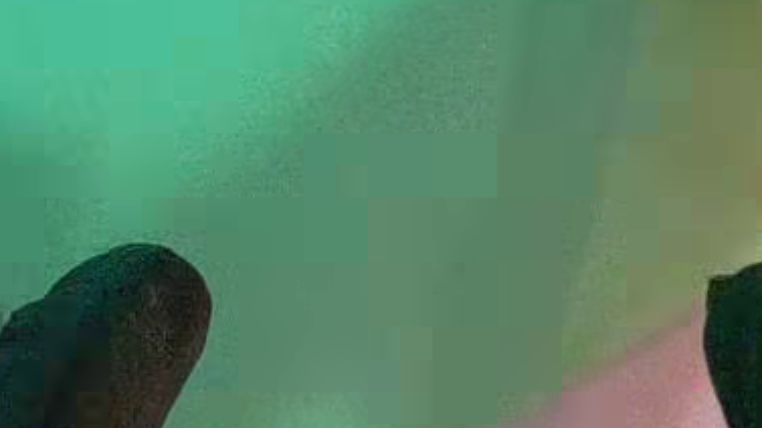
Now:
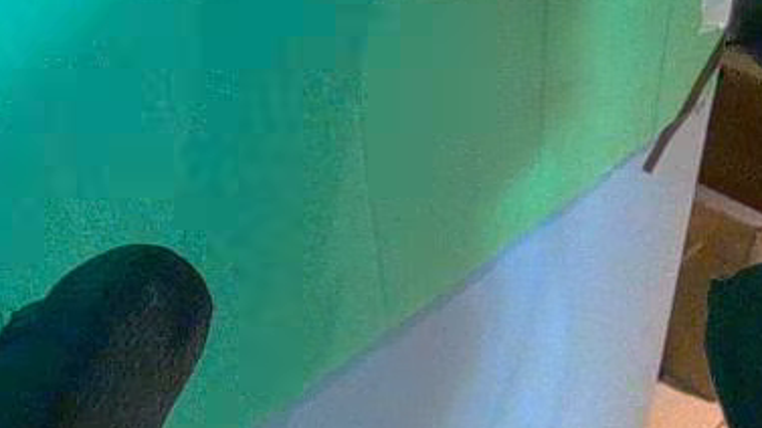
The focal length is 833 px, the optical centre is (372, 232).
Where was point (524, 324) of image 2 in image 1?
out of view
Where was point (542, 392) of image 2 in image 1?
out of view
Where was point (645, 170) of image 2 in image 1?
out of view
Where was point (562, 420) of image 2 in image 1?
out of view
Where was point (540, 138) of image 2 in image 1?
out of view
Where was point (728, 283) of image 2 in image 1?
on the gripper
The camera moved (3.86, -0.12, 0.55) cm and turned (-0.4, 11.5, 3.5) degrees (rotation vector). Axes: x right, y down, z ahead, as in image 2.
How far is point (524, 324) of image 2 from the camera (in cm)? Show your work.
Match in image 1: out of view, so can't triangulate
Depth: about 53.1 cm
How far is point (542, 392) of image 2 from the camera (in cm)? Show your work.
Match in image 1: out of view, so can't triangulate
Depth: about 59.8 cm
